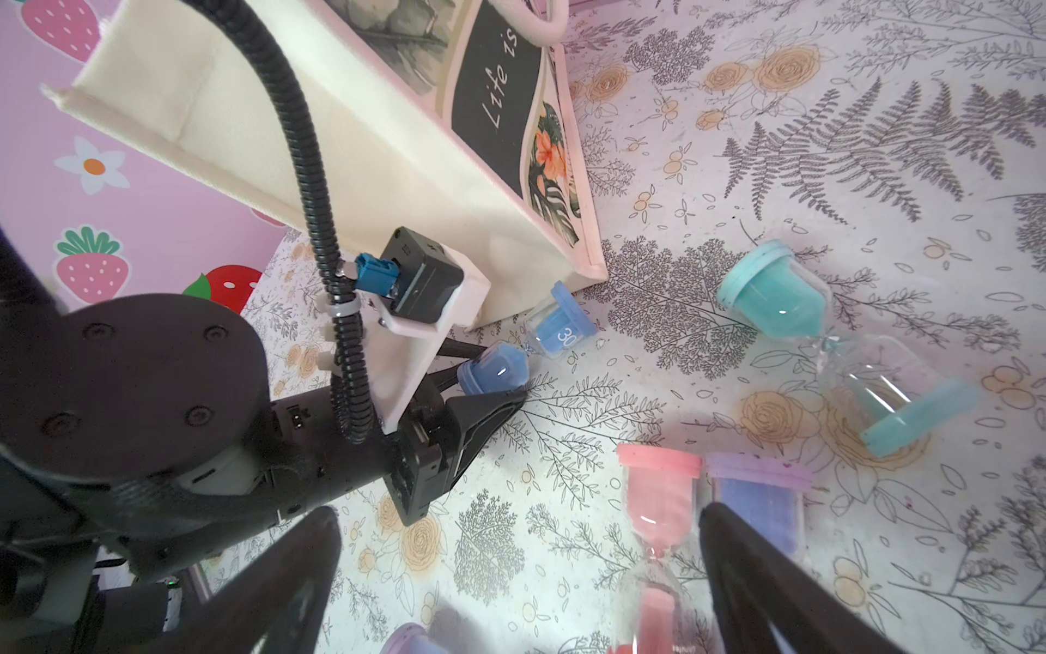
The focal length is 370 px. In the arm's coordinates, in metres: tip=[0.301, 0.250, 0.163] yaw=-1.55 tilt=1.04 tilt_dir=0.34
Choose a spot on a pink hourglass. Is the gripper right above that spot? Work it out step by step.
Pink hourglass: pixel (658, 498)
Where the gripper would land: (632, 532)
Gap right in the picture ≈ 0.017 m
Gap up in the picture ≈ 0.014 m
Picture right, in the arm's axes = (cos(yaw), sin(yaw)) = (cos(-1.55), sin(-1.55)) = (0.021, -1.000)
Picture up, in the arm's axes = (-sin(yaw), cos(yaw)) = (1.000, 0.021)
Move = gap right · picture right + gap up · picture up = 0.017 · (0.021, -1.000) + 0.014 · (1.000, 0.021) = (0.014, -0.017) m
Goal = tip + move = (0.301, 0.250) + (0.014, -0.017) = (0.315, 0.233) m
Distance to move = √(0.014² + (-0.017)²) = 0.022 m
Lined up (within 0.02 m)? 0.022 ≥ 0.02, so no
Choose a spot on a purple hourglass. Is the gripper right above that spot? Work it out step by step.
Purple hourglass: pixel (758, 498)
Where the gripper would land: (632, 532)
Gap right in the picture ≈ 0.061 m
Gap up in the picture ≈ 0.013 m
Picture right, in the arm's axes = (cos(yaw), sin(yaw)) = (cos(-1.55), sin(-1.55)) = (0.021, -1.000)
Picture up, in the arm's axes = (-sin(yaw), cos(yaw)) = (1.000, 0.021)
Move = gap right · picture right + gap up · picture up = 0.061 · (0.021, -1.000) + 0.013 · (1.000, 0.021) = (0.014, -0.061) m
Goal = tip + move = (0.301, 0.250) + (0.014, -0.061) = (0.315, 0.189) m
Distance to move = √(0.014² + (-0.061)²) = 0.063 m
Lined up (within 0.02 m)? 0.063 ≥ 0.02, so no
